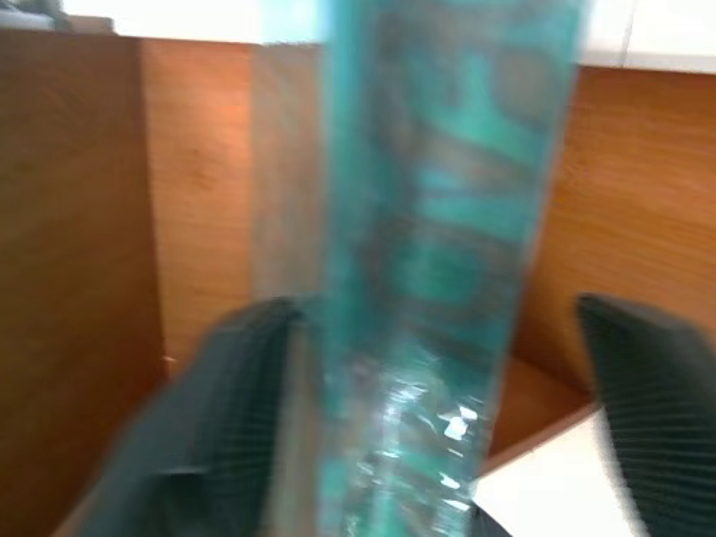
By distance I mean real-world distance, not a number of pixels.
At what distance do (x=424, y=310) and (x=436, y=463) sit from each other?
0.115 ft

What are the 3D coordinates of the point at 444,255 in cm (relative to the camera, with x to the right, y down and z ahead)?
(1.4, -0.2, 9.3)

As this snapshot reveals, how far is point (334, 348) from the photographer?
0.097 m

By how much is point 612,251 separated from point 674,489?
0.199 metres

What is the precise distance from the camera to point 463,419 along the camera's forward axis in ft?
0.355

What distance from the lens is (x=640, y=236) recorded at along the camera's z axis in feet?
0.792

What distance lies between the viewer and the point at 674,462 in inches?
2.85

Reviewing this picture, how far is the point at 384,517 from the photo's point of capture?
0.115 metres

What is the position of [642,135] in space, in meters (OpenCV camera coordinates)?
(0.118, -0.055, 0.231)

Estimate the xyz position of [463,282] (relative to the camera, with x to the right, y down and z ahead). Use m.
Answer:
(0.018, 0.002, 0.095)

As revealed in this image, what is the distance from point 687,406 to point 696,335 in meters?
0.014

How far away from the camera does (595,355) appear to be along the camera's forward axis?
3.92 inches

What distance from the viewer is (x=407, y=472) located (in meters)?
0.111

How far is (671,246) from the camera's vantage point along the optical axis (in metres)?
0.231

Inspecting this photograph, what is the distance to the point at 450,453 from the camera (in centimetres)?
11.1

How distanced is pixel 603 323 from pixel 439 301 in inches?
1.15

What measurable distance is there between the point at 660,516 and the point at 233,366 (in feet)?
0.202
